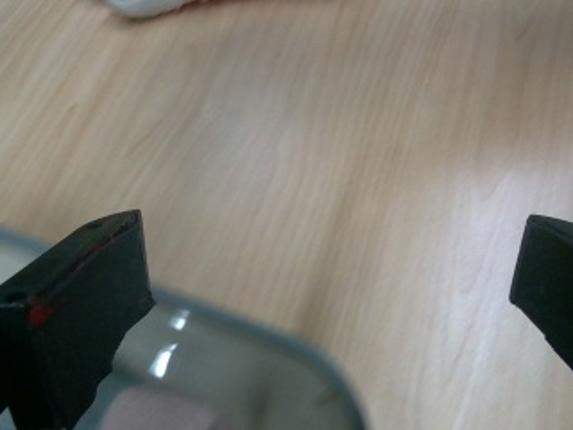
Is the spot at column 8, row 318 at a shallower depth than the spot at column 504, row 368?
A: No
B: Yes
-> B
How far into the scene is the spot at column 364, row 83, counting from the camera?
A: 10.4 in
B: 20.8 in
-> A
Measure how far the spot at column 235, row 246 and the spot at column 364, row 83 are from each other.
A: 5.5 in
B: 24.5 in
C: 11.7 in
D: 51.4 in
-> A
